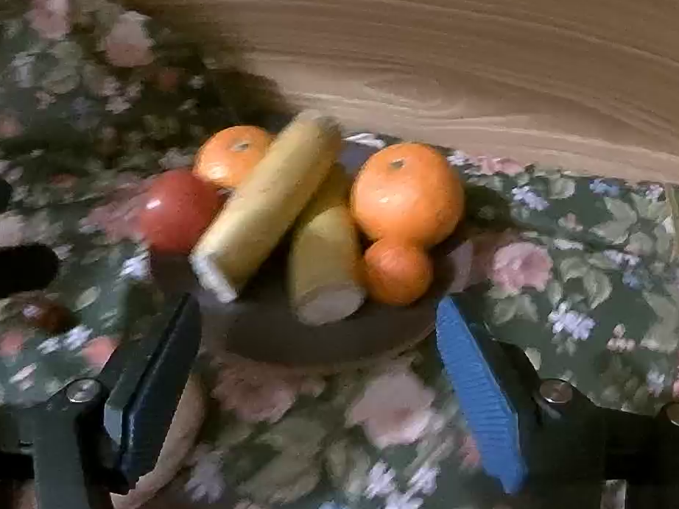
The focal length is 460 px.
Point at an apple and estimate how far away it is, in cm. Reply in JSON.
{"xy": [175, 209], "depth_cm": 23.8}
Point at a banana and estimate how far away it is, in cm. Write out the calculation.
Pixel: (267, 198)
Endpoints: (241, 183), (293, 224)
Apparent size = sqrt((293 - 241)**2 + (224 - 183)**2) = 66 px
Actual size ~ 3.5 cm
Depth = focal length * actual size / apparent size = 460 * 3.5 / 66 = 24.4 cm
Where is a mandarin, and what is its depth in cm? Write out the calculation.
Pixel: (397, 271)
Endpoints: (362, 271), (434, 271)
Apparent size = 434 - 362 = 72 px
Actual size ~ 3.7 cm
Depth = focal length * actual size / apparent size = 460 * 3.7 / 72 = 23.6 cm
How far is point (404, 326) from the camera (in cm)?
21.9
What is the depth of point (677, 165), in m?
0.29
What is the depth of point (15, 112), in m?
0.31
